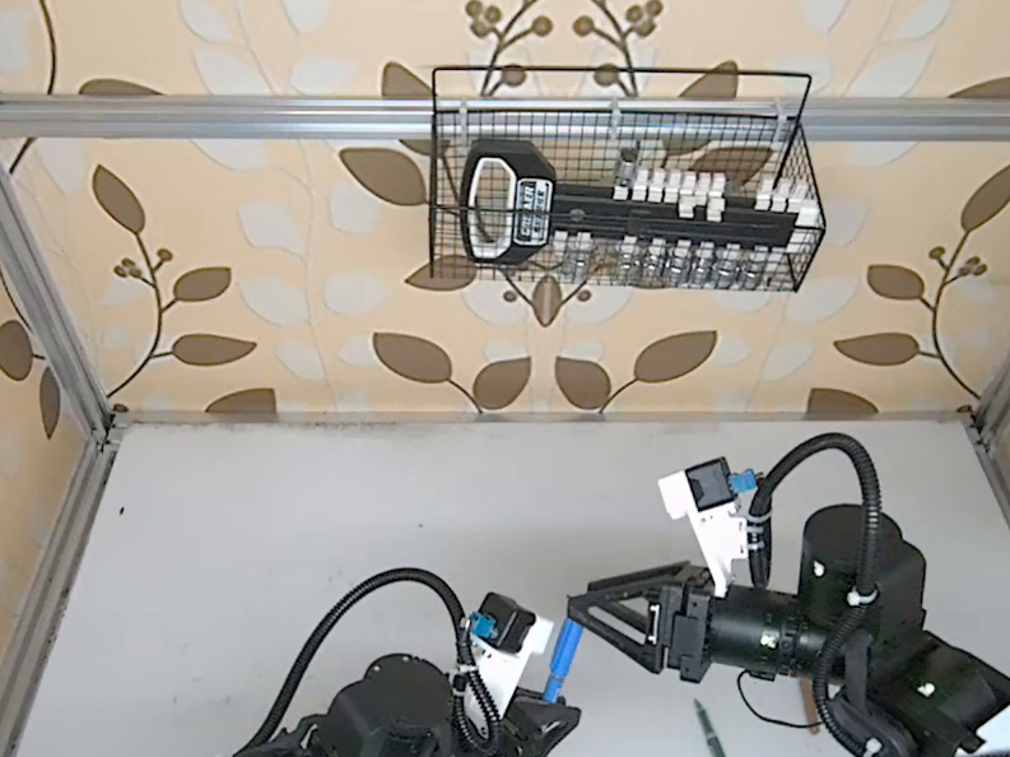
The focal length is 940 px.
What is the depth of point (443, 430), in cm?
121.9
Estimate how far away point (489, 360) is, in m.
1.194
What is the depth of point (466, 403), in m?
1.244
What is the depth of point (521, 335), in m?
1.161
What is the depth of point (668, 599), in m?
0.623
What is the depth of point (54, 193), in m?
1.018
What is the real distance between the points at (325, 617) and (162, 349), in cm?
65.2
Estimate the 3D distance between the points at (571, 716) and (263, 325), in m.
0.677
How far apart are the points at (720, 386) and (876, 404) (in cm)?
21.7
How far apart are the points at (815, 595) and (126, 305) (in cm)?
89.6
